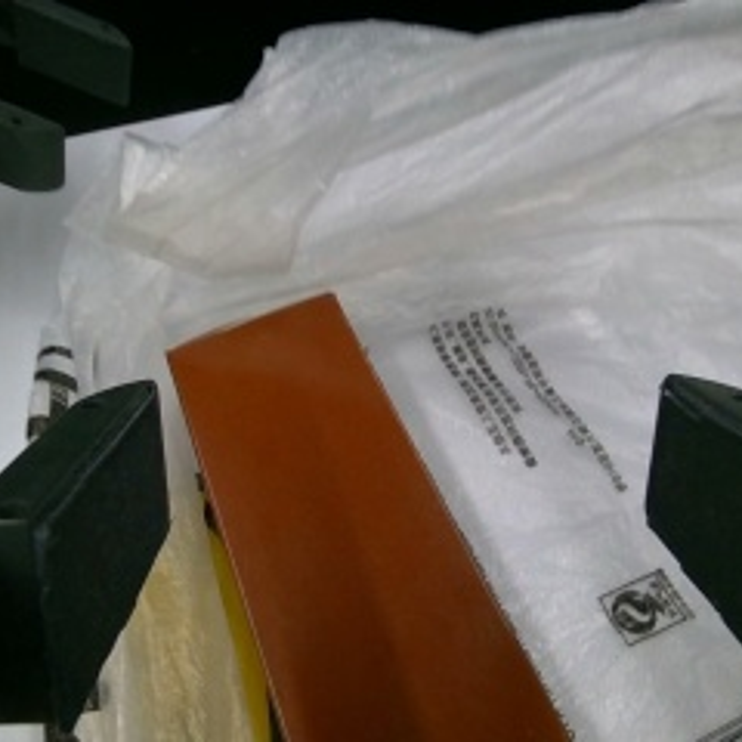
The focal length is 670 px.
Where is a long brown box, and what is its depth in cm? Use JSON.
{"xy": [394, 663], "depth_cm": 12.7}
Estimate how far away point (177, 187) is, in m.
0.174
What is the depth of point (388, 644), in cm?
13.0
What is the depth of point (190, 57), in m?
0.352
